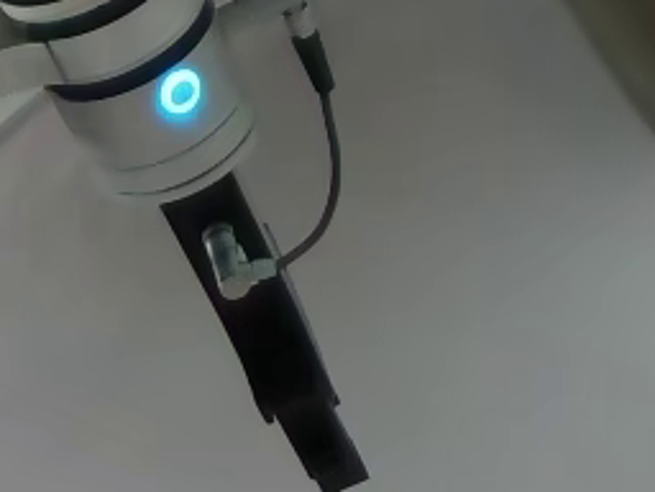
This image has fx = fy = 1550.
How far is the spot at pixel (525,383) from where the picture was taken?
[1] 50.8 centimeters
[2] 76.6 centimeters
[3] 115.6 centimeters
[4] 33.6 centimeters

2

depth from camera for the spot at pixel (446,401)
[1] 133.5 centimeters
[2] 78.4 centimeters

2

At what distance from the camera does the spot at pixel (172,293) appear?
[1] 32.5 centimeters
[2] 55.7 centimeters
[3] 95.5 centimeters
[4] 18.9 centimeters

3

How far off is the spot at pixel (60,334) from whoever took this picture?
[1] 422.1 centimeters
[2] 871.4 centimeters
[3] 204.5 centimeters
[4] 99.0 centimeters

4

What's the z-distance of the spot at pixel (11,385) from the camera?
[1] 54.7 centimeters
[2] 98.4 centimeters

2

